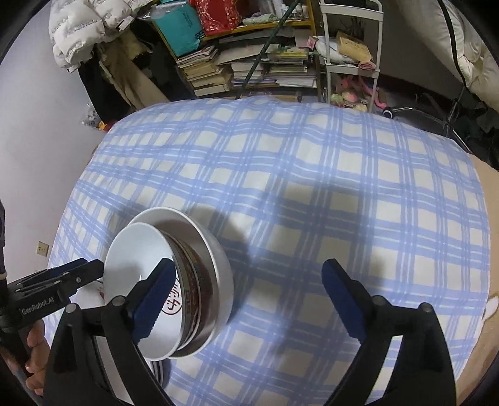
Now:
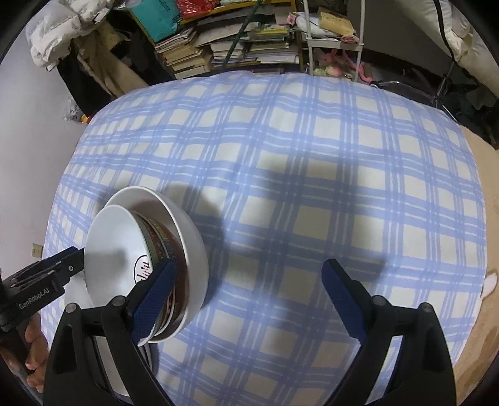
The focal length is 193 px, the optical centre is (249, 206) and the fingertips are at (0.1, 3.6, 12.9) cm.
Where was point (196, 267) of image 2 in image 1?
[224, 289]
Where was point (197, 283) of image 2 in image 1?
[224, 304]
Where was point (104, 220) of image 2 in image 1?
[130, 237]
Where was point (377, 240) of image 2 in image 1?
[390, 269]
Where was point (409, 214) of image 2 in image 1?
[420, 245]
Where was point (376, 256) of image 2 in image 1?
[389, 284]
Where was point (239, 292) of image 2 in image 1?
[260, 314]
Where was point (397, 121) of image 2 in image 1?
[413, 155]
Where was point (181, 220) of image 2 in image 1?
[210, 242]
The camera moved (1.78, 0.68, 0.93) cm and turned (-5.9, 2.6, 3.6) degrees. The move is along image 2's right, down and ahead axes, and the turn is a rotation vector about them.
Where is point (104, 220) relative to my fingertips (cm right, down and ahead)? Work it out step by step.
In image 1: (130, 237)
Lens distortion: too large to triangulate
Depth by eye ≈ 13.7 cm
Right of the camera ≈ -13.0 cm
Down from the camera ≈ 1.3 cm
Offset = (right, down, depth) - fingertips = (-13.0, 1.3, 13.7) - (0.1, 3.6, 12.9) = (-13.1, -2.3, 0.8) cm
Would closing now pinch that exact spot? no
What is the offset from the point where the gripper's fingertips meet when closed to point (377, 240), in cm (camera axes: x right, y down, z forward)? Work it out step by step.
In image 1: (390, 269)
Lens distortion: too large to triangulate
Depth by eye ≈ 13.4 cm
Right of the camera ≈ 10.7 cm
Down from the camera ≈ 2.8 cm
Offset = (right, down, depth) - fingertips = (10.7, 2.8, 13.4) - (0.1, 3.6, 12.9) = (10.6, -0.8, 0.5) cm
Would closing now pinch that exact spot? no
